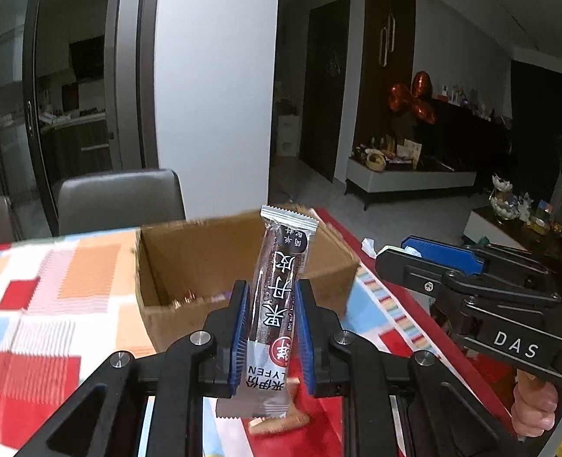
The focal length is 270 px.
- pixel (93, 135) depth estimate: 8.2ft
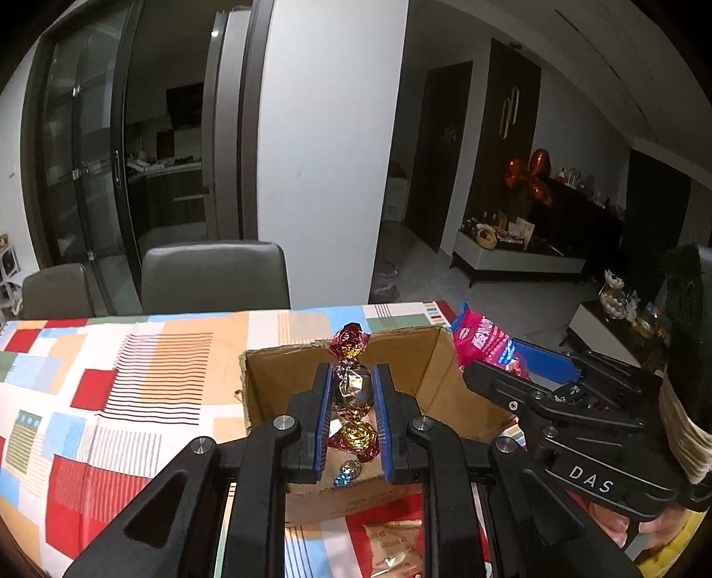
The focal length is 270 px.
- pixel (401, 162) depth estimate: 10.5ft
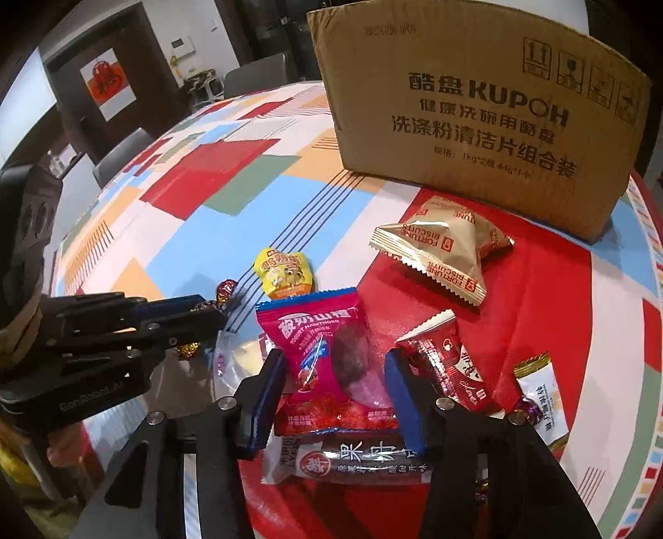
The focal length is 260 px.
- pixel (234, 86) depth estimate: 2.3ft
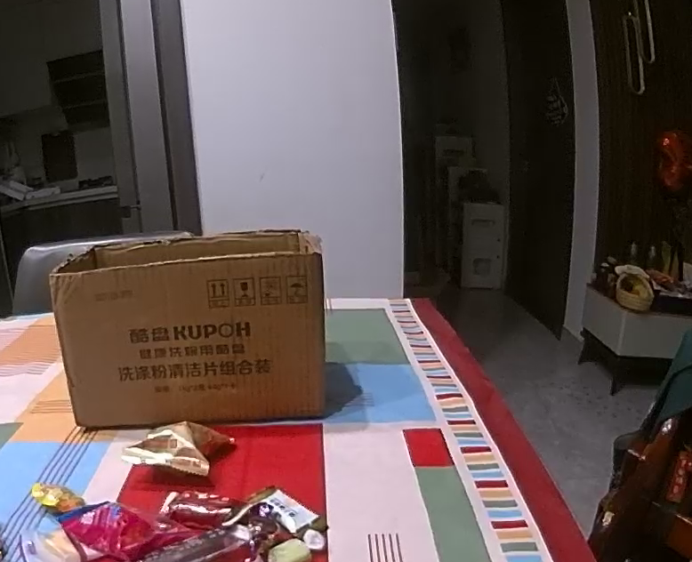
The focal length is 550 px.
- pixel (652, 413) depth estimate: 1.8ft
